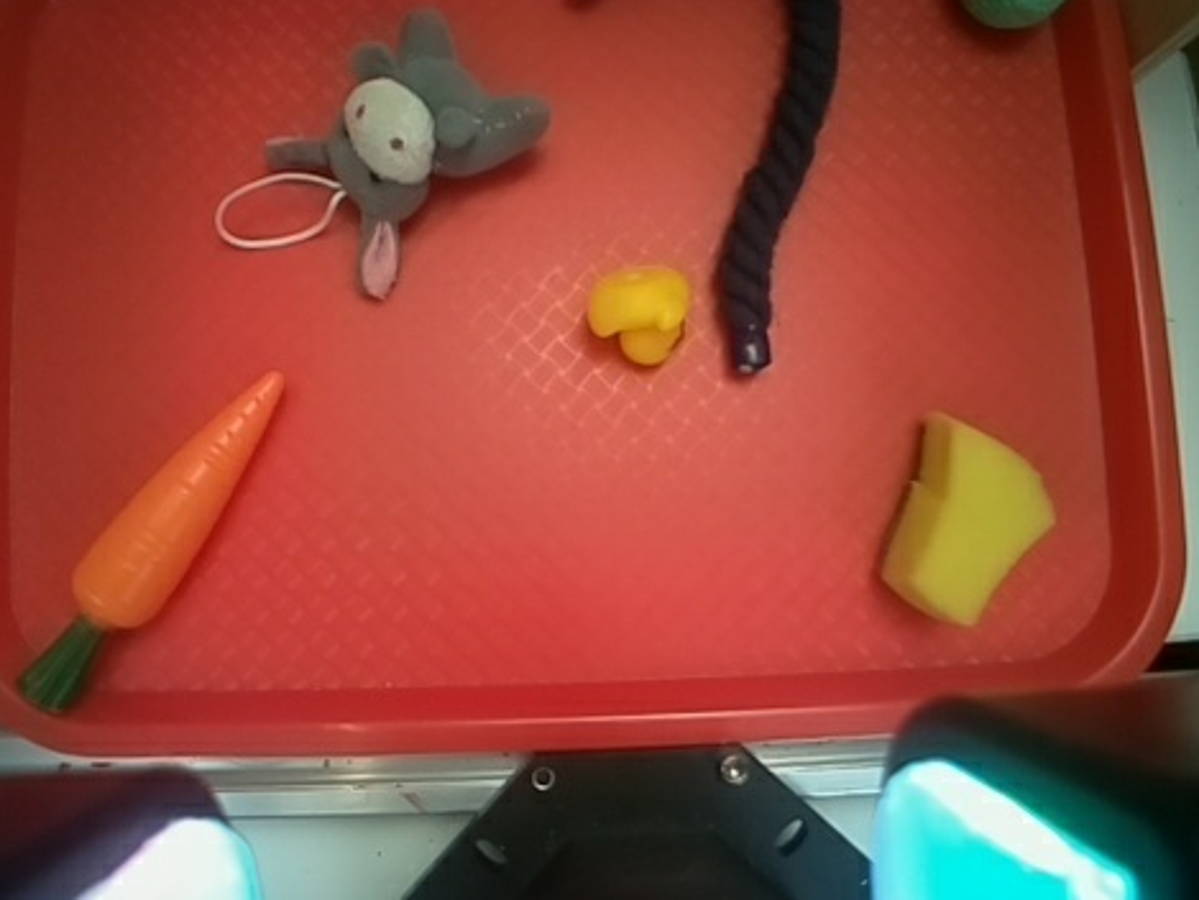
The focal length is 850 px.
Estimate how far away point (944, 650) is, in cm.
28.3
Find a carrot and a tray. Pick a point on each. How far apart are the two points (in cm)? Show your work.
Carrot: pixel (180, 527), depth ≈ 26.1 cm
Tray: pixel (566, 627), depth ≈ 28.1 cm
Gap across the image ≈ 12.5 cm
Depth gap = 28.1 − 26.1 = 2.0 cm
Distance = √(gap across the image² + depth gap²) = √(12.5² + 2.0²) = 12.7 cm
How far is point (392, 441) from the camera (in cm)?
28.3
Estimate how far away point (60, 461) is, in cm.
28.1
